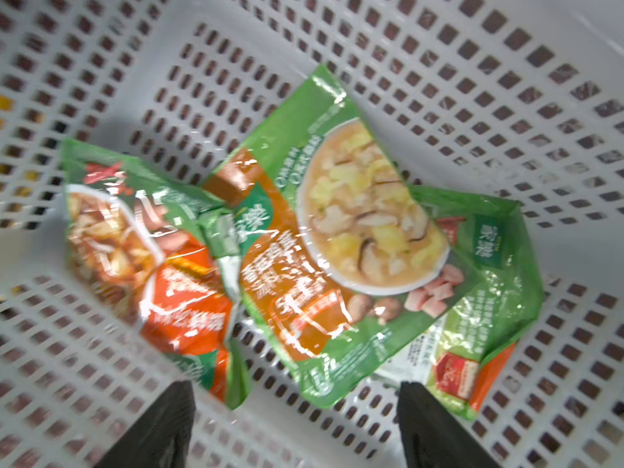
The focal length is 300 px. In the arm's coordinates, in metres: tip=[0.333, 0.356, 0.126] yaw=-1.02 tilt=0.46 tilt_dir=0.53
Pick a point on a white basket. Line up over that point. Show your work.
White basket: at (526, 91)
Going straight down, the gripper lands at: (293, 313)
Offset right in the image ≈ 0.095 m
Offset up in the image ≈ 0.103 m
Image right, in the arm's axes = (cos(yaw), sin(yaw)) = (cos(-1.02), sin(-1.02)) = (0.523, -0.852)
Image up, in the arm's axes = (-sin(yaw), cos(yaw)) = (0.852, 0.523)
Move = offset right * image right + offset up * image up = 0.095 * (0.523, -0.852) + 0.103 * (0.852, 0.523) = (0.137, -0.027) m
Goal = tip + move = (0.333, 0.356) + (0.137, -0.027) = (0.470, 0.329) m
Distance to move = sqrt(0.137^2 + (-0.027)^2) = 0.140 m
Lined up to begin with (within 0.02 m)? 0.140 >= 0.02, so no
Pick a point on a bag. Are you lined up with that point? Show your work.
Bag: at (458, 356)
Going straight down, the gripper lands at: (293, 313)
Offset right in the image ≈ 0.105 m
Offset up in the image ≈ -0.026 m
Image right, in the arm's axes = (cos(yaw), sin(yaw)) = (cos(-1.02), sin(-1.02)) = (0.523, -0.852)
Image up, in the arm's axes = (-sin(yaw), cos(yaw)) = (0.852, 0.523)
Move = offset right * image right + offset up * image up = 0.105 * (0.523, -0.852) + (-0.026) * (0.852, 0.523) = (0.033, -0.103) m
Goal = tip + move = (0.333, 0.356) + (0.033, -0.103) = (0.366, 0.253) m
Distance to move = sqrt(0.033^2 + (-0.103)^2) = 0.108 m
Lined up (within 0.02 m)? 0.108 >= 0.02, so no
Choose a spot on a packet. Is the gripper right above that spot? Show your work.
Packet: at (149, 233)
Going straight down, the gripper lands at: (293, 313)
Offset right in the image ≈ -0.087 m
Offset up in the image ≈ 0.047 m
Image right, in the arm's axes = (cos(yaw), sin(yaw)) = (cos(-1.02), sin(-1.02)) = (0.523, -0.852)
Image up, in the arm's axes = (-sin(yaw), cos(yaw)) = (0.852, 0.523)
Move = offset right * image right + offset up * image up = -0.087 * (0.523, -0.852) + 0.047 * (0.852, 0.523) = (-0.005, 0.099) m
Goal = tip + move = (0.333, 0.356) + (-0.005, 0.099) = (0.328, 0.455) m
Distance to move = sqrt((-0.005)^2 + 0.099^2) = 0.099 m
Lined up (within 0.02 m)? 0.099 >= 0.02, so no
